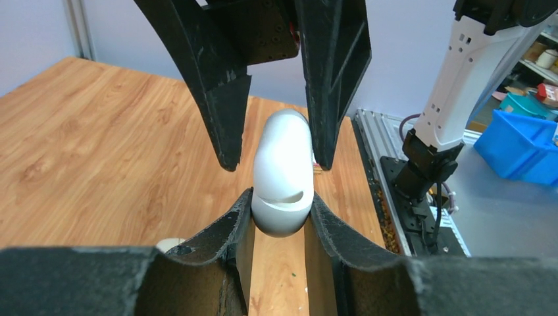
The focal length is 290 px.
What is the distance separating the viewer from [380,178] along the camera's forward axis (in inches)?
23.61

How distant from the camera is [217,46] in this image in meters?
0.16

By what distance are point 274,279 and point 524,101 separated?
3652 mm

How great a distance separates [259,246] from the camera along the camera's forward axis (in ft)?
1.36

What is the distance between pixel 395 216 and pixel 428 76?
1.417 feet

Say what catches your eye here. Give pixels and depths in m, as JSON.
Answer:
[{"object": "white oval charging case", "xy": [283, 172], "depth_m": 0.109}]

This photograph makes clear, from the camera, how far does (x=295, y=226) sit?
11.1 cm

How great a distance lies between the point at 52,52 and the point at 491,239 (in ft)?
3.24

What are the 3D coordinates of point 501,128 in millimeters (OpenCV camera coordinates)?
(547, -80, 710)

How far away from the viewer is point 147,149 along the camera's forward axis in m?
0.51

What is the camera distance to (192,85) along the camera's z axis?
0.15 m

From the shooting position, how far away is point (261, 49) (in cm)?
18.1

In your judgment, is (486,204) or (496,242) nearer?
(496,242)

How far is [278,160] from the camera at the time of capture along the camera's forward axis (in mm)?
111

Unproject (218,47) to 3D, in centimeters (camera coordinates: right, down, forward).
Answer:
(-3.8, -6.6, 16.4)

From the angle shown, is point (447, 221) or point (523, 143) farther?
point (523, 143)

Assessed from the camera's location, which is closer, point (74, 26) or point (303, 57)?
point (303, 57)

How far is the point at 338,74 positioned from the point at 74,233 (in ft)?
1.30
